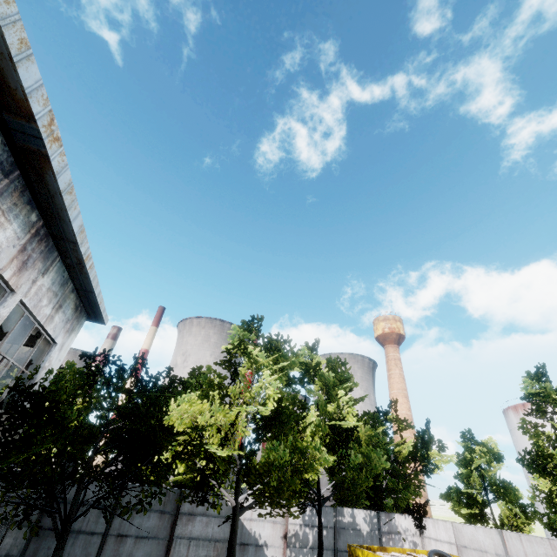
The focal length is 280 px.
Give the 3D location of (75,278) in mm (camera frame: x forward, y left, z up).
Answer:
(10812, 7890, -17)

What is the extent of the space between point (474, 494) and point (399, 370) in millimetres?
49805

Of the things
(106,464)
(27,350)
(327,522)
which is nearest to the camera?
(106,464)

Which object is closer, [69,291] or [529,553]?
[69,291]

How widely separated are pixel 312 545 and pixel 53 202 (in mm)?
19628

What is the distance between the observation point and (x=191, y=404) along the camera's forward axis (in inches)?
378

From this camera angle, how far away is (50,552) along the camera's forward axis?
11.9 m

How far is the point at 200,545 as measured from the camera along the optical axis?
13492 millimetres

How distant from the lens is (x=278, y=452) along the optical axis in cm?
994

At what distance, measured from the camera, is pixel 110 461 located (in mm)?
9859

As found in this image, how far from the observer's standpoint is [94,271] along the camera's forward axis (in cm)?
1087

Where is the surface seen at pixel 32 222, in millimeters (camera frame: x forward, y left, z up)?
(7848, 6928, 1582)

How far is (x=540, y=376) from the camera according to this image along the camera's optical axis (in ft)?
52.2

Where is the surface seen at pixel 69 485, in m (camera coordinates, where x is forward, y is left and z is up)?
(9.15, 6.88, -6.79)

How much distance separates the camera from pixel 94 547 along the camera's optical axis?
40.4 feet

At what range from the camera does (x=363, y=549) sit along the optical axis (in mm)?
11242

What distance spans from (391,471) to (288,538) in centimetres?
785

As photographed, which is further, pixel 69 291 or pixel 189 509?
pixel 189 509

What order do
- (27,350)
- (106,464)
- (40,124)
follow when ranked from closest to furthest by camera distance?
(40,124)
(106,464)
(27,350)

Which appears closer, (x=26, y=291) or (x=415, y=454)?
(x=26, y=291)

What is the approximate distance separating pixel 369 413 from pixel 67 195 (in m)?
24.7

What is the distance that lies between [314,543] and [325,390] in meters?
8.21

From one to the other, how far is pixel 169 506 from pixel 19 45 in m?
17.8
